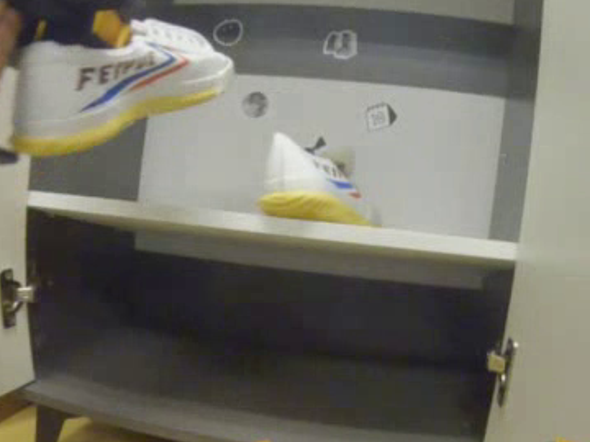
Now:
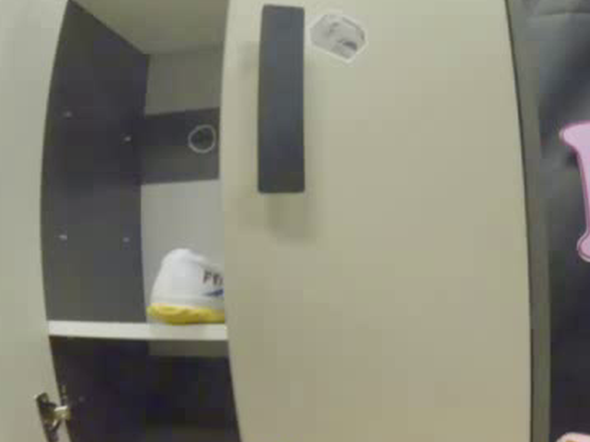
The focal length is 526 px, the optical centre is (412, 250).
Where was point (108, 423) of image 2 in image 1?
[72, 313]
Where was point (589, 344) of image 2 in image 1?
hidden
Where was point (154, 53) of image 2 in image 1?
out of view
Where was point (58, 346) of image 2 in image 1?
[34, 219]
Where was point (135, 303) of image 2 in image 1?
[129, 182]
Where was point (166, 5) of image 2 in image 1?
out of view
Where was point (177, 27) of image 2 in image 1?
out of view
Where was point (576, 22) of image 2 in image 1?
out of view
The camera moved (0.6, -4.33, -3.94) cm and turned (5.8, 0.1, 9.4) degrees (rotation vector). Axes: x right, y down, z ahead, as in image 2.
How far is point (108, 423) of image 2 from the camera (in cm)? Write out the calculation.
Same point in image 1: (72, 313)
Lens distortion: too large to triangulate
Estimated depth ≈ 53.9 cm
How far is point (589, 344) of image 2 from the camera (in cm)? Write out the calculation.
Same point in image 1: hidden, so can't triangulate
Estimated depth ≈ 96.4 cm
